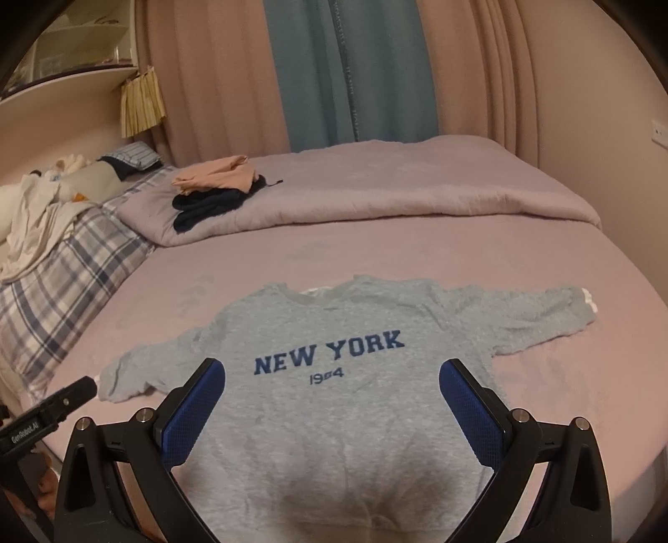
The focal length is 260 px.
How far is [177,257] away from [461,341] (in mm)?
795

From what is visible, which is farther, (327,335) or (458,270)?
(458,270)

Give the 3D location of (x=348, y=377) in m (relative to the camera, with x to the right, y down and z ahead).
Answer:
(0.019, 0.117, 0.318)

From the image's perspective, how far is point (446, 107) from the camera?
1.03 m

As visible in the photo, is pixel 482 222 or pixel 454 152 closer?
pixel 482 222

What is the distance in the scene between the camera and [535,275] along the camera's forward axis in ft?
1.31

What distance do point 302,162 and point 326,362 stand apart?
3.186 feet

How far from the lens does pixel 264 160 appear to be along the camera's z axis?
117.4 cm

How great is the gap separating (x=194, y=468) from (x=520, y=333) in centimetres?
49.1

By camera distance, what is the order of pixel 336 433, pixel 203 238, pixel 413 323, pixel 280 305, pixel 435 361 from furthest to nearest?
pixel 203 238 > pixel 280 305 > pixel 413 323 > pixel 435 361 > pixel 336 433

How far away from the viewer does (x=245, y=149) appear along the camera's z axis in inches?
51.39

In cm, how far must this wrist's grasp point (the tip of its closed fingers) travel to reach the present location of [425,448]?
19.5

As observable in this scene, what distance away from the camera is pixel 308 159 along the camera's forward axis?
1.08m

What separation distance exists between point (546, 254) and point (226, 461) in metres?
0.70

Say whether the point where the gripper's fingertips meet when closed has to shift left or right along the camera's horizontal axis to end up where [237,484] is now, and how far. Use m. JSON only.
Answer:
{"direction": "left", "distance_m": 0.111}

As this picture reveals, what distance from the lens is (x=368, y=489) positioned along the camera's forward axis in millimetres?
203

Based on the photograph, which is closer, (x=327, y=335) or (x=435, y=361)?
(x=435, y=361)

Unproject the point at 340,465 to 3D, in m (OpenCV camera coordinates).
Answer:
(0.008, 0.190, 0.229)

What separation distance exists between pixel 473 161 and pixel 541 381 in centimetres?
87.8

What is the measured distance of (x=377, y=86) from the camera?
1.02 metres

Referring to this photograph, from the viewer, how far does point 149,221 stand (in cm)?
74.8

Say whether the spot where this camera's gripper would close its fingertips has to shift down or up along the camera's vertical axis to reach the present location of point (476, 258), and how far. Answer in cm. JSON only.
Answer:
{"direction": "up", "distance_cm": 9.6}

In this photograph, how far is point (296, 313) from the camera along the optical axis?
0.43 metres

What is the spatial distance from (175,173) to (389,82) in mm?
1145

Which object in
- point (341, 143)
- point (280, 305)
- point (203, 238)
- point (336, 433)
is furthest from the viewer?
point (341, 143)

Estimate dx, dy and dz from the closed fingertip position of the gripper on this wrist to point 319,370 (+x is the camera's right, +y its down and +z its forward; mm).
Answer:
(-21, 76, 206)

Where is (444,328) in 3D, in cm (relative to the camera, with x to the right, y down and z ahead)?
(16.4, 6.1, 35.5)
